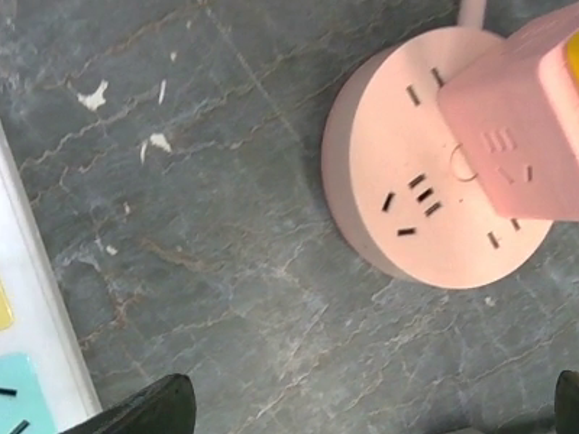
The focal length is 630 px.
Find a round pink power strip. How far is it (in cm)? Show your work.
Pixel: (419, 223)
Edges: (394, 48), (459, 288)
Size in the image = sqrt((459 - 394)**2 + (288 - 48)**2) = 249 px
Real size ~ 9.3 cm
Distance = focal length * real size / size in the image = 630 * 9.3 / 249 = 23.5 cm
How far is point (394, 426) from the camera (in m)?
0.284
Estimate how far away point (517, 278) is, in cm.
30.0
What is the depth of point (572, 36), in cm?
18.4
